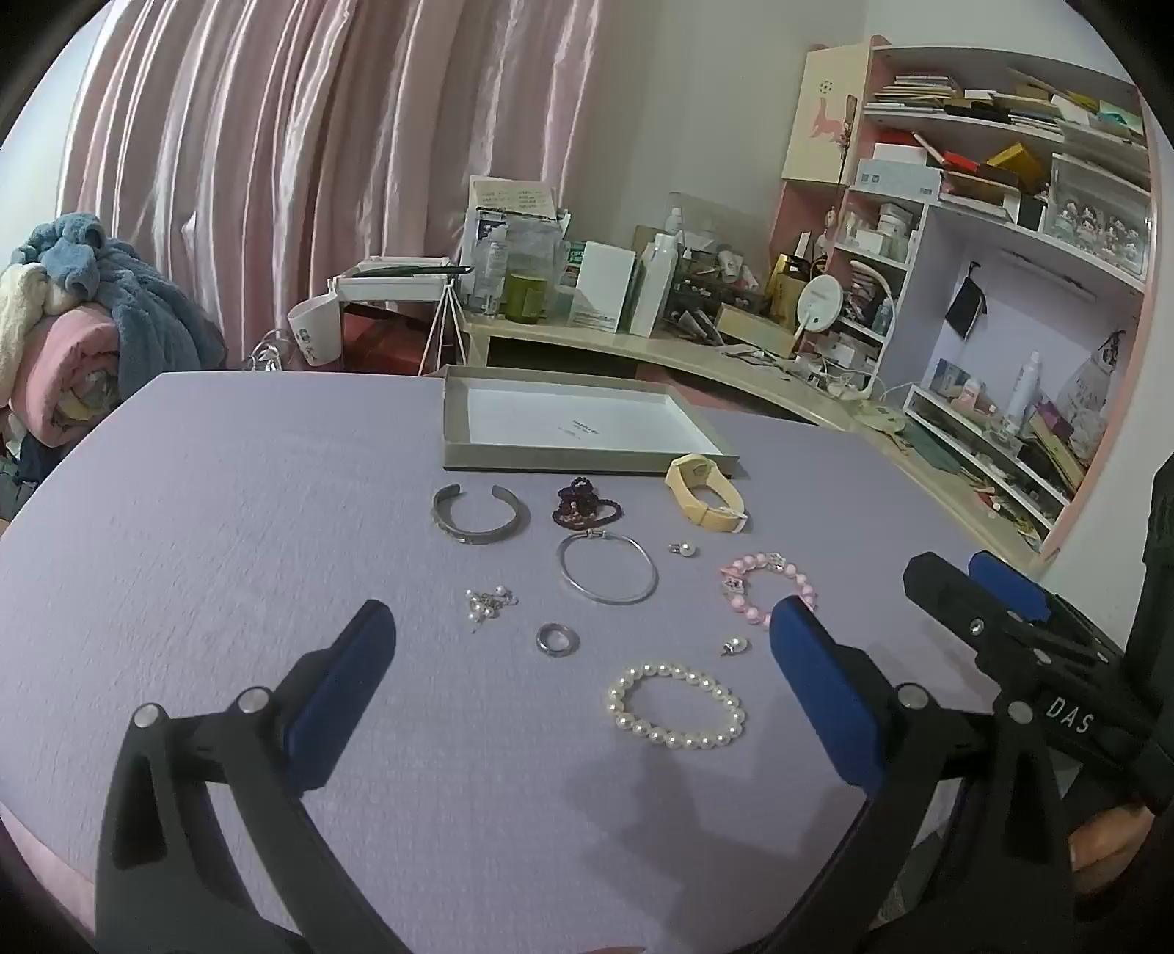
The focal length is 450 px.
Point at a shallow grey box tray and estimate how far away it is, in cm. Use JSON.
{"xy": [573, 401], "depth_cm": 55.2}
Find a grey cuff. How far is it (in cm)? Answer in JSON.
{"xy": [479, 514], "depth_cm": 33.9}
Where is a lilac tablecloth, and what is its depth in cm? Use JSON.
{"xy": [221, 514], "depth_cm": 26.5}
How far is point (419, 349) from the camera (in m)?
0.819
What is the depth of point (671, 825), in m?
0.167
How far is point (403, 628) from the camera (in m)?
0.237
